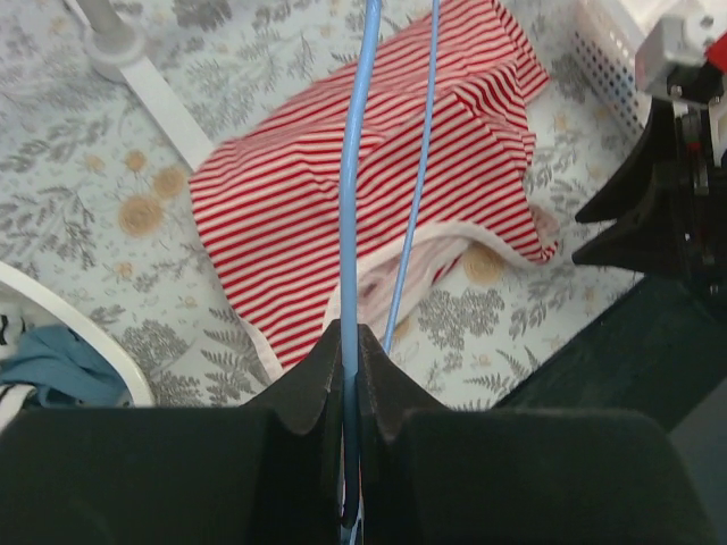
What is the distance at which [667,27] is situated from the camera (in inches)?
9.13

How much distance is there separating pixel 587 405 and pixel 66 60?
1.988 feet

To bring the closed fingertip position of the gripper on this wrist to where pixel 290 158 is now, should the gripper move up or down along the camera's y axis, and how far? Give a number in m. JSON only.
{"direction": "up", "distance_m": 0.117}

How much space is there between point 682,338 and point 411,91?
0.362 m

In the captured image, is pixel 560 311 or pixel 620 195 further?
pixel 560 311

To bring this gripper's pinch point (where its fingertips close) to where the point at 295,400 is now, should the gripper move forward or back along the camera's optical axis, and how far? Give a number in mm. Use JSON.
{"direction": "back", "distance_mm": 68}

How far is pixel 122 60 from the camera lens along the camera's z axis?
1.341 feet

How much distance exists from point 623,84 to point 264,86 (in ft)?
1.160

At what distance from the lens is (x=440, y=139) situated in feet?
1.261

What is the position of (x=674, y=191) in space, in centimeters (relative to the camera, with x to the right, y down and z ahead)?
(18.6, -5.0, 25.6)

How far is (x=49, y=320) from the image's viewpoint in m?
0.370

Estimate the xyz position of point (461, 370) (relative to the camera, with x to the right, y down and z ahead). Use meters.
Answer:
(0.099, 0.087, 0.413)

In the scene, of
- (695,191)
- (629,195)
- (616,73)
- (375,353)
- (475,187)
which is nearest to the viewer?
(375,353)

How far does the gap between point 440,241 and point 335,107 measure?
0.521 ft

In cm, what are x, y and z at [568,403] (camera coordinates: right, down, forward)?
(20.2, 12.0, 41.7)

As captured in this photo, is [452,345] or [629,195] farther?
[452,345]

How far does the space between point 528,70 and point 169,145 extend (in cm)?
37.3

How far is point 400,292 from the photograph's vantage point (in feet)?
1.241

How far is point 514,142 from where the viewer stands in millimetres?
415

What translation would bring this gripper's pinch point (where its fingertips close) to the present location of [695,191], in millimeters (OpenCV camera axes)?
(198, -67, 104)

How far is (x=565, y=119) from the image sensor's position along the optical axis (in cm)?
47.1

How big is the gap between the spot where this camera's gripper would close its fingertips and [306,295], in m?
0.226

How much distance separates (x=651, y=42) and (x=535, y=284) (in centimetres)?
23.6

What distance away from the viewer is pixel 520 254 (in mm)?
406

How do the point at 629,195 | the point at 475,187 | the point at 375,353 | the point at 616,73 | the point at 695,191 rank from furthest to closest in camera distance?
1. the point at 616,73
2. the point at 475,187
3. the point at 629,195
4. the point at 695,191
5. the point at 375,353

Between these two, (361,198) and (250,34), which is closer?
(361,198)

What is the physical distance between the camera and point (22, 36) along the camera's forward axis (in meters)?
0.434
